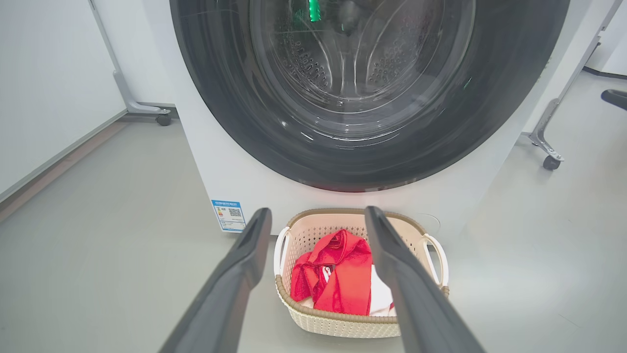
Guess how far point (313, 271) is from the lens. The camera is 45.5 cm from point (313, 271).
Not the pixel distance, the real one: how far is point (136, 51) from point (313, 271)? Around 98.8 cm, point to point.
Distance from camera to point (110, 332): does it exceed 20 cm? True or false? true
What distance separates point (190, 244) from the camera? Around 54.7 cm.
